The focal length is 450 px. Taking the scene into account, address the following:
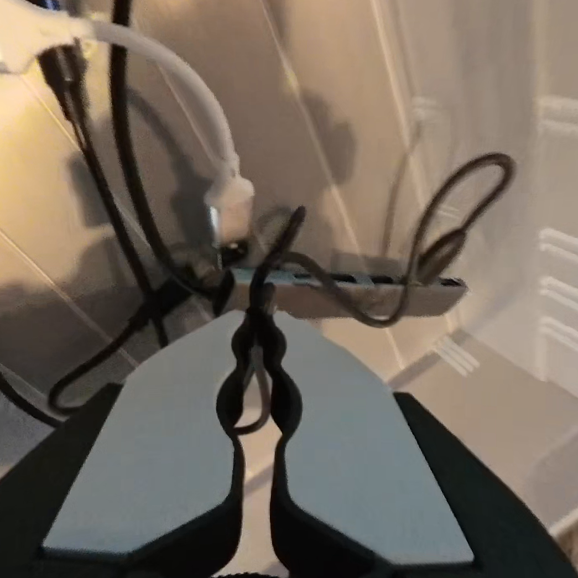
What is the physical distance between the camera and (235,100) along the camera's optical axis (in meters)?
0.150

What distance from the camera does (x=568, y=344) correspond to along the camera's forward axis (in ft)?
0.624

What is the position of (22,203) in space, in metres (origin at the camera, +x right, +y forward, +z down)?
(-0.081, 0.133, -0.025)

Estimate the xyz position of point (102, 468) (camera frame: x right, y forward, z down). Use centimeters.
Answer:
(-3.2, 7.1, 3.1)

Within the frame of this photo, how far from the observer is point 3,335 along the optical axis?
0.479 feet

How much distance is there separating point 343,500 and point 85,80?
127mm

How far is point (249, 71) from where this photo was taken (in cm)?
14.8

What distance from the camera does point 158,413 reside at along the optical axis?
0.276ft

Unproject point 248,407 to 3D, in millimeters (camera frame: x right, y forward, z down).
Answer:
(-21, 213, 60)

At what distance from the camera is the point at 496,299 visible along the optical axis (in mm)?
213

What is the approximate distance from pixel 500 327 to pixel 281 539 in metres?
0.185

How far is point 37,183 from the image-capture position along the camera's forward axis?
0.133 metres

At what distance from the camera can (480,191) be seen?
17.9cm

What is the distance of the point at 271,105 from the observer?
6.12 inches

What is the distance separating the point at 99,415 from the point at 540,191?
15.1 cm
